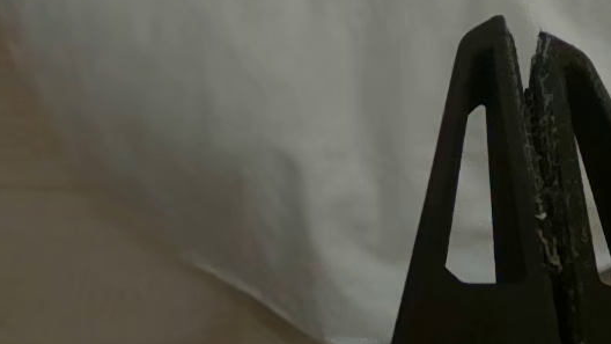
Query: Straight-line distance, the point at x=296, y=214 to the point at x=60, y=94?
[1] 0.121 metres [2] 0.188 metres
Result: [2] 0.188 metres
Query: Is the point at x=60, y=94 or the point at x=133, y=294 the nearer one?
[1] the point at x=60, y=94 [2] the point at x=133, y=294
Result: [1] the point at x=60, y=94
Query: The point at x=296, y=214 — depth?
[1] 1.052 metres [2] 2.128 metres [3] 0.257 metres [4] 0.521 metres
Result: [4] 0.521 metres
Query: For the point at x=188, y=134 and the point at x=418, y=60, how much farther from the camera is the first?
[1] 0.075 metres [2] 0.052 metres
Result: [1] 0.075 metres
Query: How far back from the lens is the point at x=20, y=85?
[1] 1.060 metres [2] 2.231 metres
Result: [1] 1.060 metres
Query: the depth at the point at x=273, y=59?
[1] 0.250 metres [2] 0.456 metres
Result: [2] 0.456 metres
